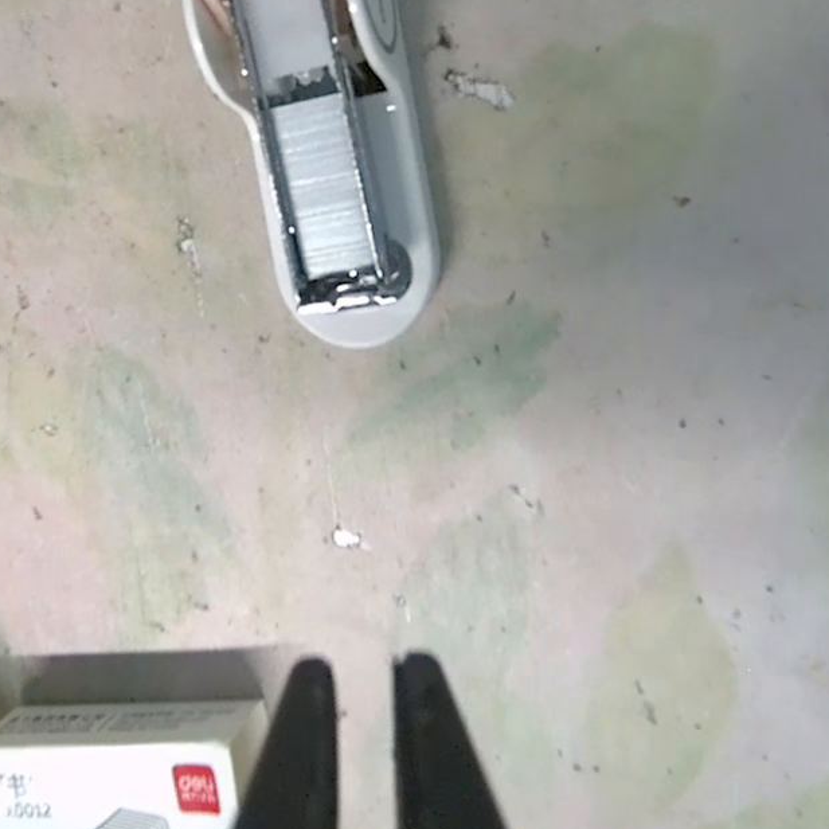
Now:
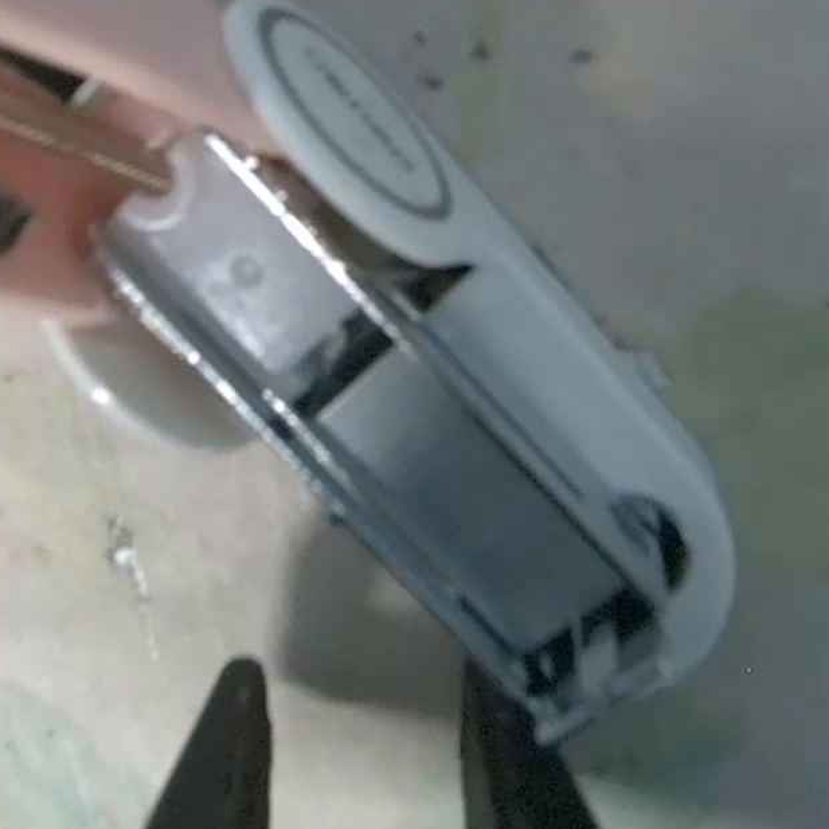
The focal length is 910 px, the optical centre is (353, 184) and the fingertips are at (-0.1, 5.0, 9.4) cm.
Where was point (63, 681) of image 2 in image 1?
[140, 339]
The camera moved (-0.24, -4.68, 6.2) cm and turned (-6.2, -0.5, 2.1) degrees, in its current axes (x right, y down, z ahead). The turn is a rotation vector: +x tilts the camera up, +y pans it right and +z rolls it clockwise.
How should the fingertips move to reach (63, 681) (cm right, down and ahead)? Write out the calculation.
Match in image 1: (140, 339)
Lens distortion: small
Without the rotation = (140, 339) rotated by (6.2, 0.5, -2.1) degrees = (155, 246)
Disparity in y = 246 - 681 = -435 px
Pixels from centre = 246 - 184 = 62 px
Depth = (focal length * move down - pixels from centre * move ahead) / disparity = (910 * (-4.68) - 62 * 6.2) / (-435) = (-4258.8 - 384.4) / (-435) = -4643.2 / (-435) = 10.7 cm
Right of the camera ≈ -3.4 cm
Down from the camera ≈ 5.5 cm
Offset = (right, down, depth) - fingertips = (-3.4, 5.5, 10.7) - (-0.1, 5.0, 9.4) = (-3.3, 0.5, 1.3) cm
Would the fingertips close on that exact spot? maybe
